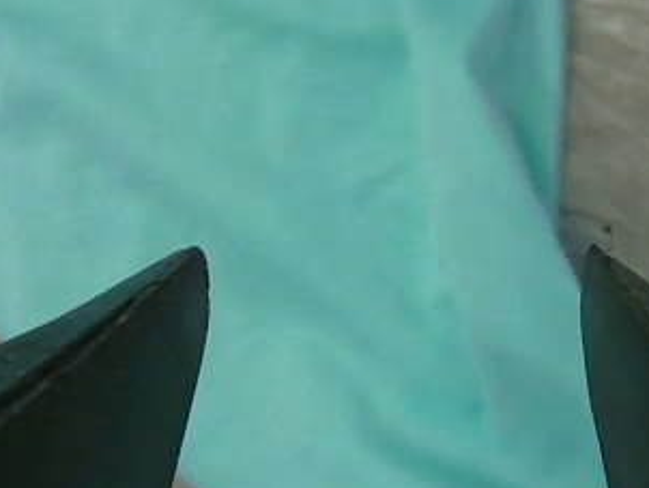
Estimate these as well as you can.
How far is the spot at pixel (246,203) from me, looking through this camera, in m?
Roughly 0.305 m.

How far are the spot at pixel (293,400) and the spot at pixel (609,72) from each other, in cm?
That's roughly 16.1 cm.

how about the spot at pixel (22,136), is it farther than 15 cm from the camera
Yes

